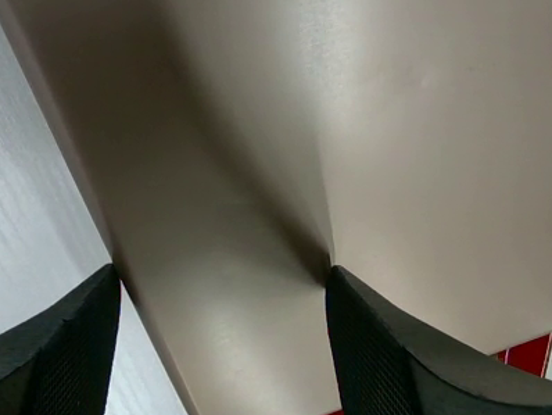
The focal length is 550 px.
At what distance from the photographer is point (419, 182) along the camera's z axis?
14.2 centimetres

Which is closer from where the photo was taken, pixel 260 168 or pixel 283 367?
pixel 260 168

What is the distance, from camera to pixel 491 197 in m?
0.15

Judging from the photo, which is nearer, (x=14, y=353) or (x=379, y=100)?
(x=14, y=353)

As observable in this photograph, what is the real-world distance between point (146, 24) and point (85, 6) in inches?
0.45

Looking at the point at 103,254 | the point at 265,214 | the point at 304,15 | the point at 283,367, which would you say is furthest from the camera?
the point at 103,254

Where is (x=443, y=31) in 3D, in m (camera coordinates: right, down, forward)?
(0.036, -0.038, 0.121)

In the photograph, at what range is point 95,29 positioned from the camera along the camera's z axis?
0.10 meters

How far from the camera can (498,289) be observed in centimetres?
17.2

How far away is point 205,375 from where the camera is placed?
0.16 m

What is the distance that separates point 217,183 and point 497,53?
70mm

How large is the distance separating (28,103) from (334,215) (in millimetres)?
101

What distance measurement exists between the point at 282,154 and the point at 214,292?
0.04 m

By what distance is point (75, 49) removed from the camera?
10.0cm

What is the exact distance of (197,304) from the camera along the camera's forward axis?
0.14 m

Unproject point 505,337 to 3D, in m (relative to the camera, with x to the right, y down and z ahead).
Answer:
(0.076, 0.043, 0.185)

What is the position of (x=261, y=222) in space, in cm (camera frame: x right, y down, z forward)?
(-0.4, 0.4, 13.4)

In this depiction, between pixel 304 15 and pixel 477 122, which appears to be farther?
pixel 477 122

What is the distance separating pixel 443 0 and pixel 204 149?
59 millimetres

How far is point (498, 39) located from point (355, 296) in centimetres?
6.6

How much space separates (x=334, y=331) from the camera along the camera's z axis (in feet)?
0.45

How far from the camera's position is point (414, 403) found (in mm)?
80

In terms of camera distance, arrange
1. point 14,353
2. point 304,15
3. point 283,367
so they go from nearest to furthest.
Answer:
point 14,353, point 304,15, point 283,367
